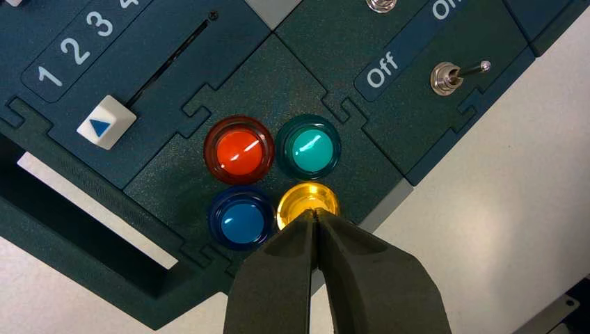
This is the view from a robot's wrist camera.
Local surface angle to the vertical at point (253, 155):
83°
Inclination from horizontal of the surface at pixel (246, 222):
2°
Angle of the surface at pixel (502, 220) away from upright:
90°
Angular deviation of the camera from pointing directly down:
16°
